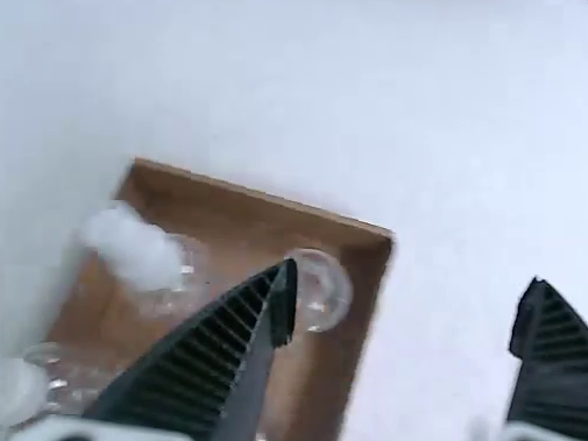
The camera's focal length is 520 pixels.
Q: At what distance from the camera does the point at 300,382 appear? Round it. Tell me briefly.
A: It's roughly 12 inches from the lens.
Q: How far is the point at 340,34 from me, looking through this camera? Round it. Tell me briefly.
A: About 14 inches.
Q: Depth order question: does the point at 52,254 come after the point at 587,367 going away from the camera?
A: Yes.
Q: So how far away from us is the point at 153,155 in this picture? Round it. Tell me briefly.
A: 14 inches from the camera.
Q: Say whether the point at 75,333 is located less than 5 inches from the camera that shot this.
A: No.
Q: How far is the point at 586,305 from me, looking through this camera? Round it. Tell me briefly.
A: 12 inches or so.
